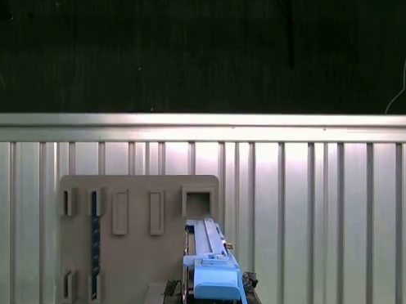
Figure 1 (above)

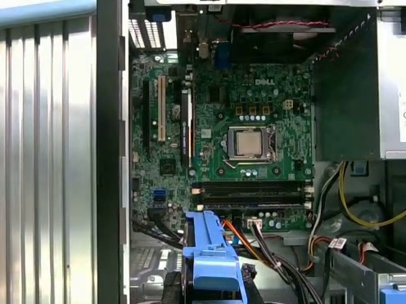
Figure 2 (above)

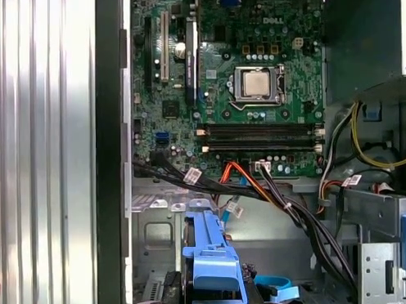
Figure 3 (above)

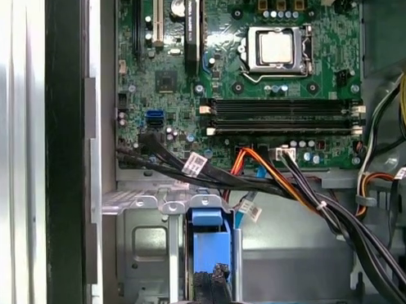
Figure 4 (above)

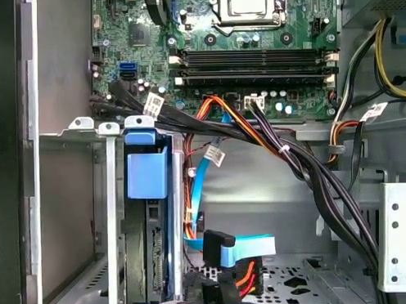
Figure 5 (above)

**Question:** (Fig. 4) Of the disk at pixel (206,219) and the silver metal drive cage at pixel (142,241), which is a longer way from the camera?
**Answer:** The silver metal drive cage.

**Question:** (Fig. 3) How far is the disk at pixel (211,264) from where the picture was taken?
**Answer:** 0.125 metres.

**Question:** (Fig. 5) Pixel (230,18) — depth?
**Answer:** 0.321 metres.

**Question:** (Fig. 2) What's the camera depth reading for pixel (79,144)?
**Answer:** 0.444 metres.

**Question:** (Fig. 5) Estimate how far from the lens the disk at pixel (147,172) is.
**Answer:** 0.186 metres.

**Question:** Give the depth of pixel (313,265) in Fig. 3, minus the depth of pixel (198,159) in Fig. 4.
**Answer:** 0.128 metres.

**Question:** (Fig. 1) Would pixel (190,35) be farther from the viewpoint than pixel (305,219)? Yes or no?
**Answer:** Yes.

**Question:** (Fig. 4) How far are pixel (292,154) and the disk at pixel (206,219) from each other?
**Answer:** 0.151 metres.

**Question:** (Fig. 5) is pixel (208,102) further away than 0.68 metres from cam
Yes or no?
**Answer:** No.

